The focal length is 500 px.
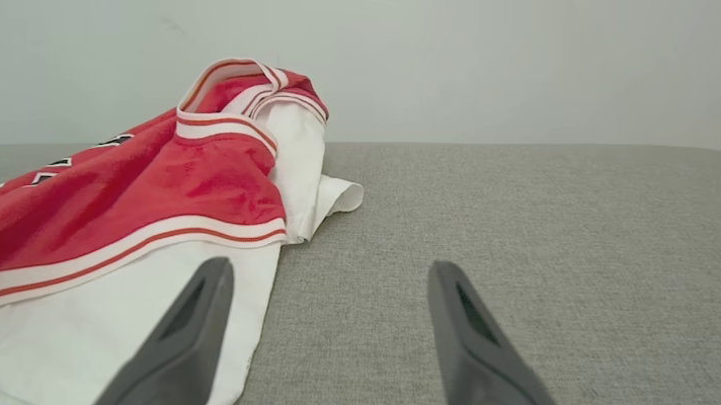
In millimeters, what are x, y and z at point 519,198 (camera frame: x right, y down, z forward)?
(106, -2, 340)

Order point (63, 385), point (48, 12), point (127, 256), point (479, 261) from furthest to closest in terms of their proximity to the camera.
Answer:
point (48, 12)
point (479, 261)
point (127, 256)
point (63, 385)

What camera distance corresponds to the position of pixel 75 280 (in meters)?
0.235

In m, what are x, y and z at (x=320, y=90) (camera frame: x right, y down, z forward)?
(-0.052, -0.140, 0.624)

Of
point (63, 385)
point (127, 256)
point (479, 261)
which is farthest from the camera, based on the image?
point (479, 261)

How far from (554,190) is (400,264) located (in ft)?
0.486

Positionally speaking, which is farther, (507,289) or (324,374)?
(507,289)

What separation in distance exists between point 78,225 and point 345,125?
0.431 m

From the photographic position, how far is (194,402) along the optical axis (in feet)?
0.264

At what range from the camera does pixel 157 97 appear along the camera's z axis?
635 millimetres

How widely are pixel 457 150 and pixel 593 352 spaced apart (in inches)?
8.94

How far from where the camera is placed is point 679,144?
2.113ft

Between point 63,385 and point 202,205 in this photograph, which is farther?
point 202,205

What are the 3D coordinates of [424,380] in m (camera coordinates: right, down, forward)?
(0.026, 0.073, 0.206)

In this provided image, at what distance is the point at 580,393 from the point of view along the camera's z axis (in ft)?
0.672

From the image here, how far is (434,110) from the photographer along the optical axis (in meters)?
0.634

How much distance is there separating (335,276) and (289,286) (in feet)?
0.080

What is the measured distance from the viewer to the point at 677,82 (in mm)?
603

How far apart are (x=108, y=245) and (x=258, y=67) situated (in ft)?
0.533

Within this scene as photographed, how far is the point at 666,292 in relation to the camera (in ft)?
0.850

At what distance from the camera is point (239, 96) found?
0.332 metres

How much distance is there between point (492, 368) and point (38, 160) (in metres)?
0.448

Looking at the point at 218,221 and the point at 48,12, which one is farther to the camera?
the point at 48,12
